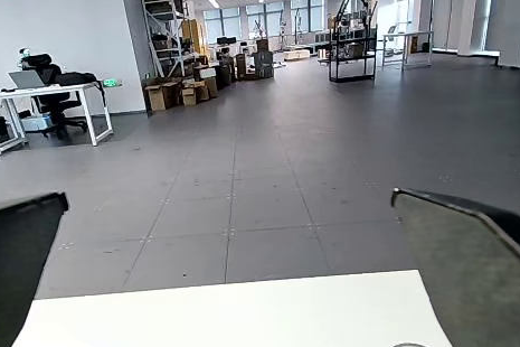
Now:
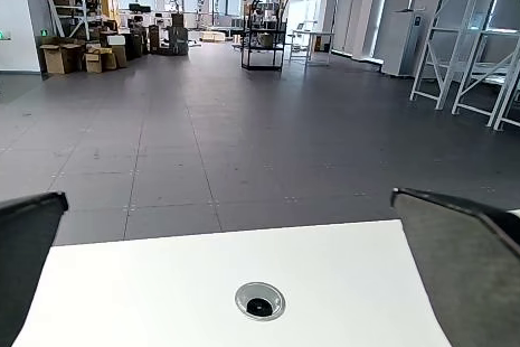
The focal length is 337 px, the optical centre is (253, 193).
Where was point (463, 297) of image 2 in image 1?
on the gripper
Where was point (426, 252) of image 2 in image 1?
on the gripper
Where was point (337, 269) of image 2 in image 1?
hidden
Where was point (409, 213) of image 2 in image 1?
on the gripper
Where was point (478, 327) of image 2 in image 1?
on the gripper
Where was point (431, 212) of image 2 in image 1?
on the gripper
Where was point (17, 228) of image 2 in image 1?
on the gripper
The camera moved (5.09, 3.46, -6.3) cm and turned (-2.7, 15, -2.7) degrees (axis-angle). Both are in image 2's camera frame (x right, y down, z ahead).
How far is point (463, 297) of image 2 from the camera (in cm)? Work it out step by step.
Match in image 1: it moves with the camera, so can't triangulate
Depth ≈ 6.8 cm
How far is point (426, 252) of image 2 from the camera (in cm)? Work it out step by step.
Match in image 1: it moves with the camera, so can't triangulate
Depth ≈ 8.1 cm
